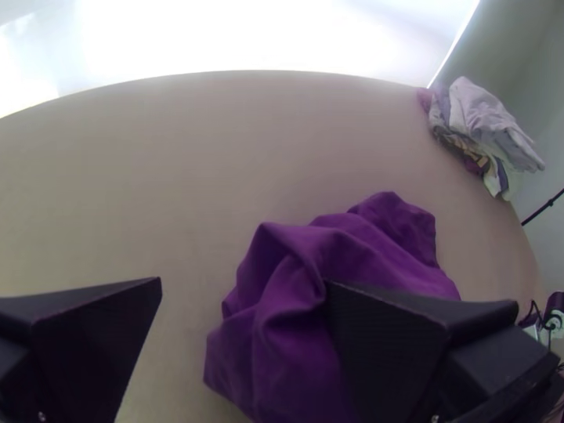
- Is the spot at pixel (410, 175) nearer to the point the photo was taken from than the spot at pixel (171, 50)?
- yes
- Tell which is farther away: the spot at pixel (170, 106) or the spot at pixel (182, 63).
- the spot at pixel (182, 63)
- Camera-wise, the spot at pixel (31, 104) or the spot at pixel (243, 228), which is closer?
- the spot at pixel (243, 228)
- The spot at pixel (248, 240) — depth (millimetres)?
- 289mm
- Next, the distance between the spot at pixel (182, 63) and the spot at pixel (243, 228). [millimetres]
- 552mm
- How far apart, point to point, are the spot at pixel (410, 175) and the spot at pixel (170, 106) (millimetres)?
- 409mm
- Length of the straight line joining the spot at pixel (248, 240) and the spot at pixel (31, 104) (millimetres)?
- 714mm
